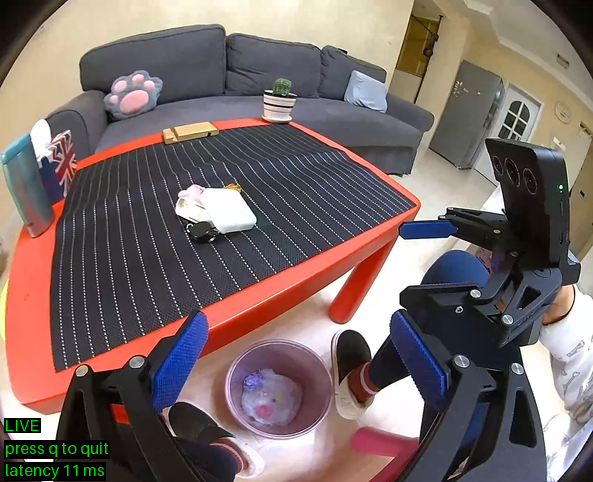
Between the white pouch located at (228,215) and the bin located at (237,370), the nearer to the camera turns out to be the white pouch.
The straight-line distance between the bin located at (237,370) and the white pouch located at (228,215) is 341 millimeters.
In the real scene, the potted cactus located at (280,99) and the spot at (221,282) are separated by 541 millimeters, point to point.
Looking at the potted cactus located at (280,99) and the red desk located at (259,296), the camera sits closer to the red desk.
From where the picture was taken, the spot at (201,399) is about 475 millimeters away.
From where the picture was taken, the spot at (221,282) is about 207 millimeters away.
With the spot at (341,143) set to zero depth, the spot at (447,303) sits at -946 millimeters.
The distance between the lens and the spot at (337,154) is 470 millimeters.
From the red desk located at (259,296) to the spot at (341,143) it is 1068 millimeters.
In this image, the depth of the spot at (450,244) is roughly 1167 millimeters.
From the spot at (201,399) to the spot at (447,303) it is 623 millimeters.
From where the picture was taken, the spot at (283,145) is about 464 millimeters away.
